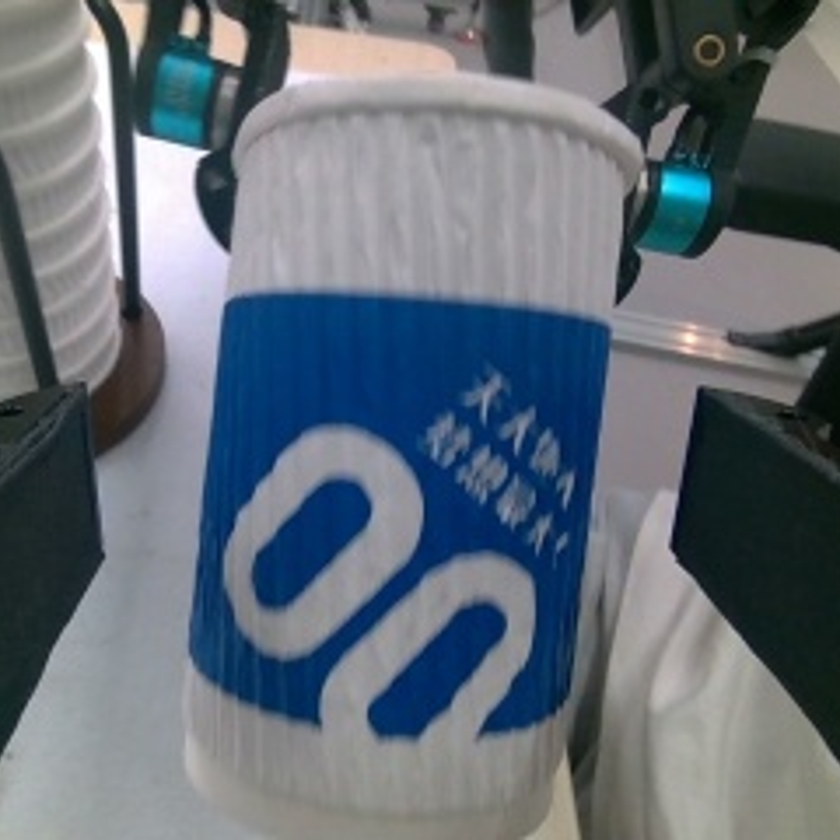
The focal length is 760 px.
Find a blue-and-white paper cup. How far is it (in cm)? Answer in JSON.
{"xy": [428, 236], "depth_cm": 8.1}
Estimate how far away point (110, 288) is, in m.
0.259
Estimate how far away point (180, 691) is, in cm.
21.5
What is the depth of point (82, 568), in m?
0.099
